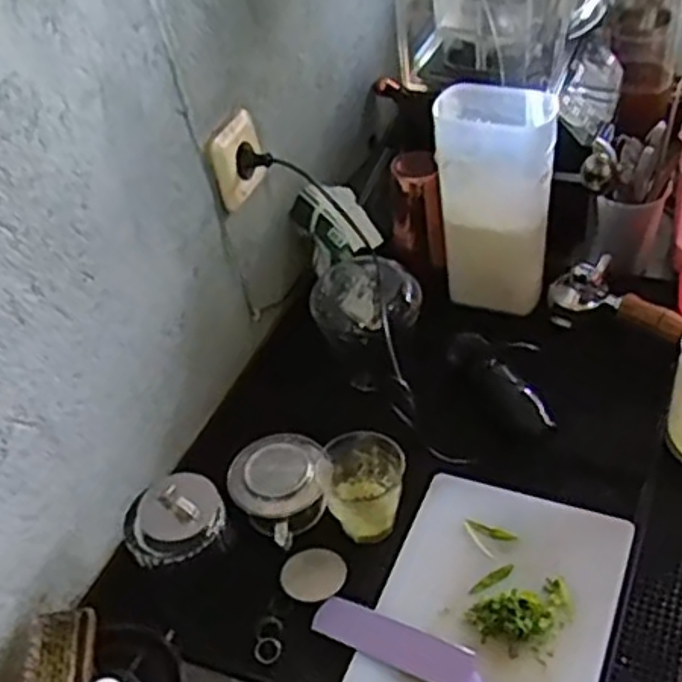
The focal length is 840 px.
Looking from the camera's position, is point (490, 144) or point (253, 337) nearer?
point (490, 144)

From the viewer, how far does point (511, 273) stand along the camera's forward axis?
91.7 centimetres

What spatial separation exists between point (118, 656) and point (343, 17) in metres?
0.752

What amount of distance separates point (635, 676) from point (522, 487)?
19.8 cm

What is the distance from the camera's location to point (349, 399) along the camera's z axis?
88.1 centimetres

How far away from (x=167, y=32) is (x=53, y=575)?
46.6 cm

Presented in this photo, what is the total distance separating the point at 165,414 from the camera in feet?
2.707

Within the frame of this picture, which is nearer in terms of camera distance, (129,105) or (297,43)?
(129,105)

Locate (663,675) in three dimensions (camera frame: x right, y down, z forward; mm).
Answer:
(255, 265, 638)

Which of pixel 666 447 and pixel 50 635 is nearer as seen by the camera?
pixel 50 635

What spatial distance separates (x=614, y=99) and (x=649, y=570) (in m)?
0.650

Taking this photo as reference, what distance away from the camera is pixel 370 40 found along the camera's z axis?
1.101 metres

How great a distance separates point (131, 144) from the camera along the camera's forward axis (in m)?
0.716

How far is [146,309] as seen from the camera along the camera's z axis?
772 millimetres

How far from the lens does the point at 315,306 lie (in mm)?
857

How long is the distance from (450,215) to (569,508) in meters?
0.329

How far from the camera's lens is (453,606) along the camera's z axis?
0.694 metres

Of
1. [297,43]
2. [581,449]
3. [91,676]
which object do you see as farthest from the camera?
[297,43]

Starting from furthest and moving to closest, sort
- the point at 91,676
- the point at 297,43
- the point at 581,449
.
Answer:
the point at 297,43
the point at 581,449
the point at 91,676

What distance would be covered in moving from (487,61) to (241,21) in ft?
0.924

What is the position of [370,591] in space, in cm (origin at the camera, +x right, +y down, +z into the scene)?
(2.6, 21.7, 71.8)

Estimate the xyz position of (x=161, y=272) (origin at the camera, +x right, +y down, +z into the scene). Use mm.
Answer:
(-161, -62, 784)

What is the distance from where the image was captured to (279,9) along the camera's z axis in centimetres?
89.9
